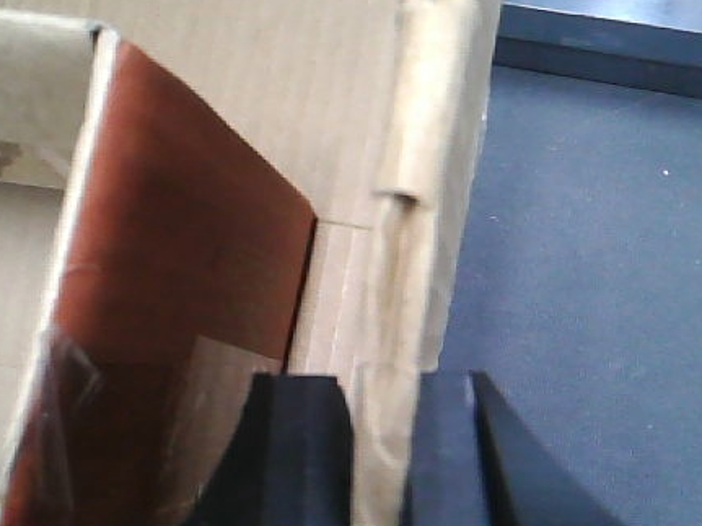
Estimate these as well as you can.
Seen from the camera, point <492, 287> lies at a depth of 26.1 in.
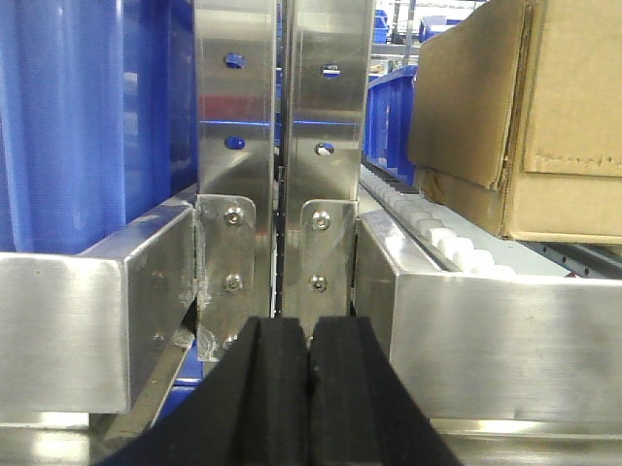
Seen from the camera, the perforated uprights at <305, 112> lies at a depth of 10.8 in.
